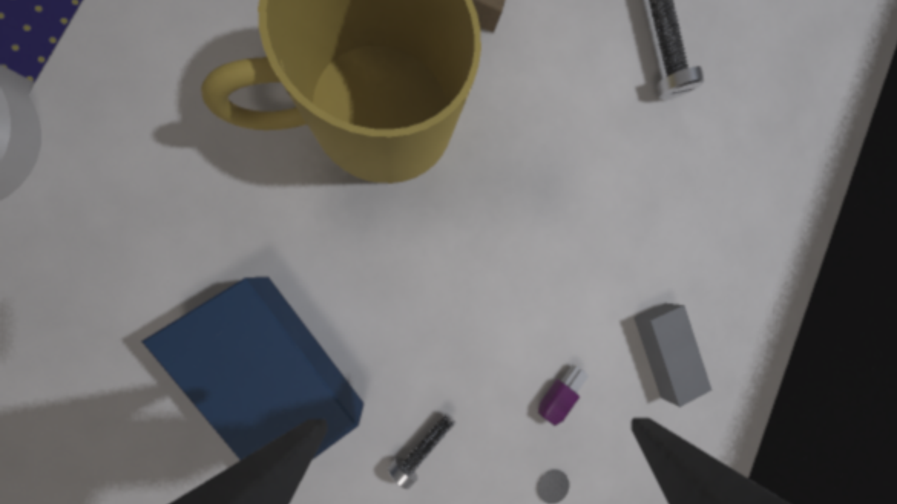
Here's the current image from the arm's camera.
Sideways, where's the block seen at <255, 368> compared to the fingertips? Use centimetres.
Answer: 11.4 cm left
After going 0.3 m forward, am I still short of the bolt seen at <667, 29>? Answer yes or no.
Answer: no
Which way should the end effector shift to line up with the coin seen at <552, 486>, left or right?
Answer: right
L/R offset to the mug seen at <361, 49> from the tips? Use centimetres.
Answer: 7.4 cm left
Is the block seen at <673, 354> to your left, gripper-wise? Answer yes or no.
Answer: no
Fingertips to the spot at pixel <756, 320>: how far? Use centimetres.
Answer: 29.6 cm
